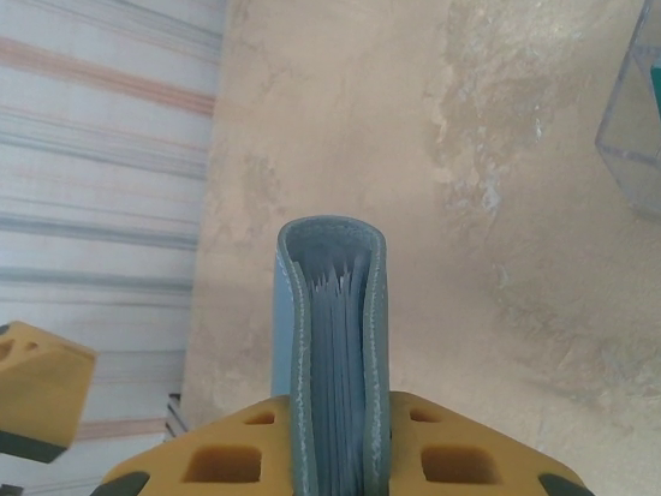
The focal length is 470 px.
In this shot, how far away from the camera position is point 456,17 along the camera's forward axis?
29.9 cm

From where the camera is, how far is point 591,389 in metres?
0.205

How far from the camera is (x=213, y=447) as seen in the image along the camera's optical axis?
2.84 inches

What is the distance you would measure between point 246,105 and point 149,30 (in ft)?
0.825

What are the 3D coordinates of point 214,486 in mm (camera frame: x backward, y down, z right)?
(-61, 31, -15)

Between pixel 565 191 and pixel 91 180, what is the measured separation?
2.169 ft

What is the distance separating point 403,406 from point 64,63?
75.3 cm

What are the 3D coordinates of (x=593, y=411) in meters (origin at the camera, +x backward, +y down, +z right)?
(-0.203, 0.072, 0.115)

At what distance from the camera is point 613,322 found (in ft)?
0.656

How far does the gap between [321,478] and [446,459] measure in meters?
0.020

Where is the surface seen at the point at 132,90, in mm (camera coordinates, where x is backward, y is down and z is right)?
(-714, -237, -297)

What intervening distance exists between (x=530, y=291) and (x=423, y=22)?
0.204 meters

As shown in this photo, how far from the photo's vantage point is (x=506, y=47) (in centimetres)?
26.3

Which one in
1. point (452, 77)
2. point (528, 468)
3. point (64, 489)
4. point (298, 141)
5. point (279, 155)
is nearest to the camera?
point (528, 468)

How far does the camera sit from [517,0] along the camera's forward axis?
26.0 centimetres

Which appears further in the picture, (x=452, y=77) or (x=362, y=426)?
(x=452, y=77)

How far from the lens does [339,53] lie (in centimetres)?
41.9

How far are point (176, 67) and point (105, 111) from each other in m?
0.129

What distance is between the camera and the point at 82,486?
713 millimetres

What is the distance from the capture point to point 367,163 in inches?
14.47

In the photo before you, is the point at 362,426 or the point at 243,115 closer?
the point at 362,426

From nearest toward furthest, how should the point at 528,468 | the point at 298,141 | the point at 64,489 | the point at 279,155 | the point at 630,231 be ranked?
1. the point at 528,468
2. the point at 630,231
3. the point at 298,141
4. the point at 279,155
5. the point at 64,489

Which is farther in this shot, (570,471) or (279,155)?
(279,155)
